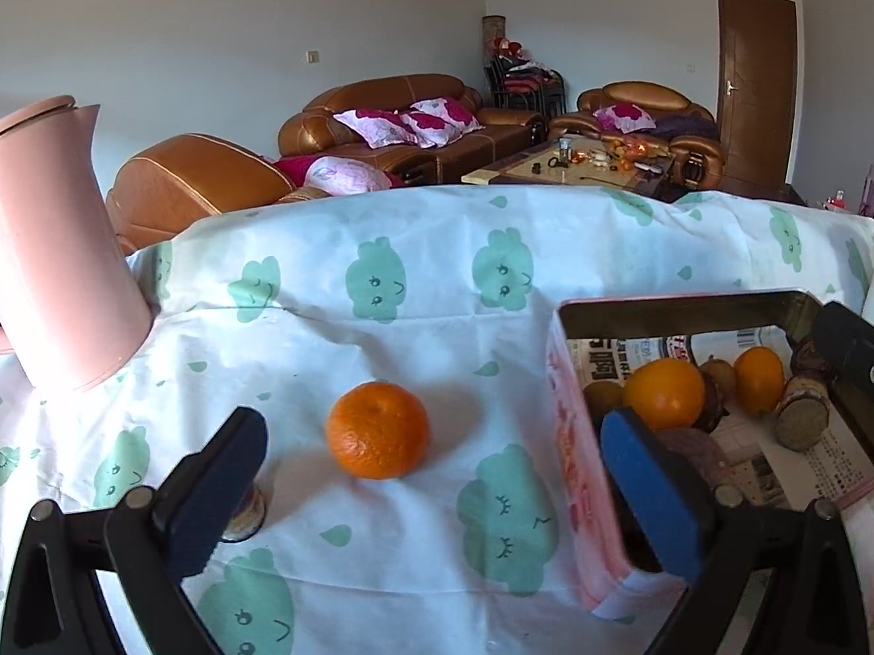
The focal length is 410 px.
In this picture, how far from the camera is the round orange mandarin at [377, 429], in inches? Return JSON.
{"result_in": 6.4}
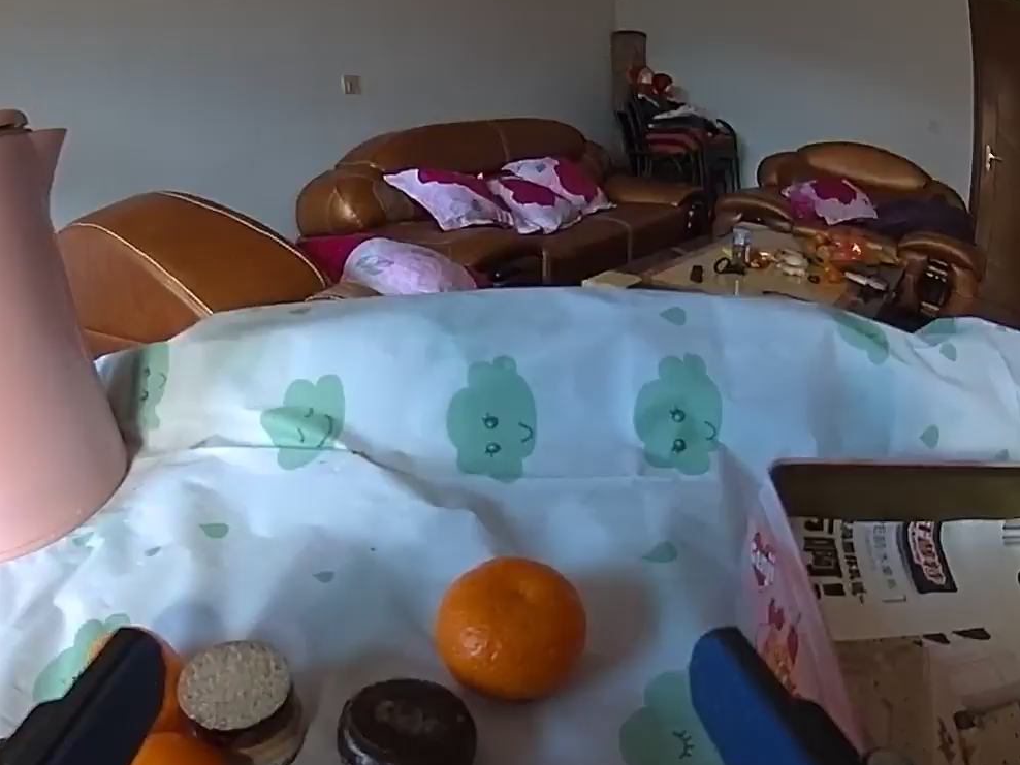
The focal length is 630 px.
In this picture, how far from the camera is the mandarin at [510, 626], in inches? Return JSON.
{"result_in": 7.0}
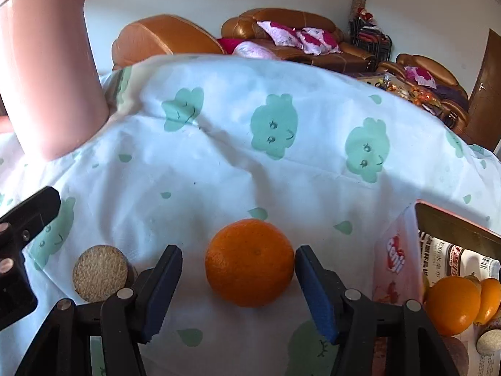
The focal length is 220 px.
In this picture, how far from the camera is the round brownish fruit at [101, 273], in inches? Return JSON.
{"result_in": 3.7}
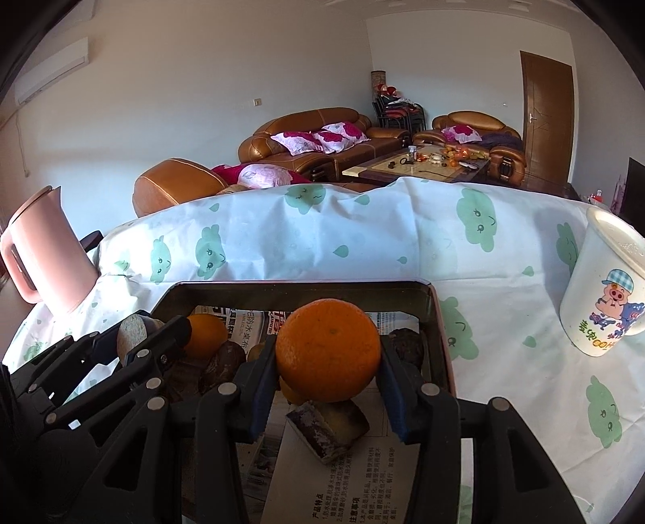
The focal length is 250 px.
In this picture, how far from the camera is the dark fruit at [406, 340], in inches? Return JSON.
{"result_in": 5.3}
